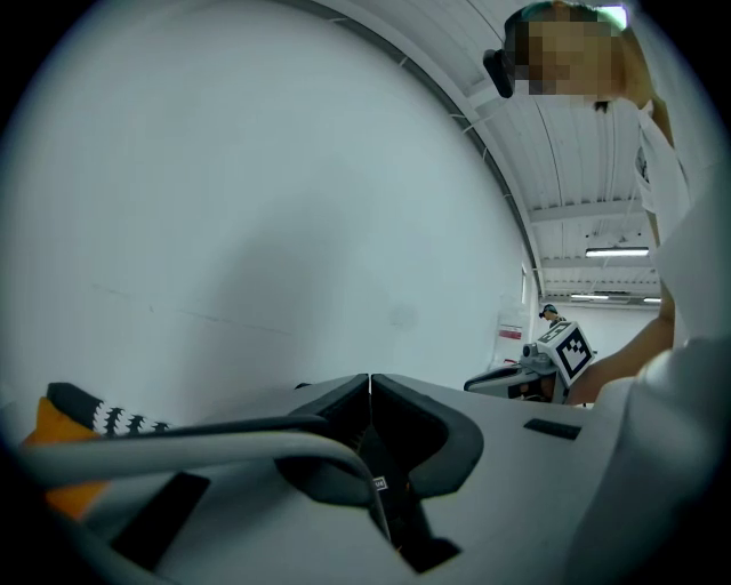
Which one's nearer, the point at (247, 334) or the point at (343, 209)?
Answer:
the point at (247, 334)
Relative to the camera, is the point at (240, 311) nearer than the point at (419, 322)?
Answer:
yes
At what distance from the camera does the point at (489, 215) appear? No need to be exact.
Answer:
116 cm
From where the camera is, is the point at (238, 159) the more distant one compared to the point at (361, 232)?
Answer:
no
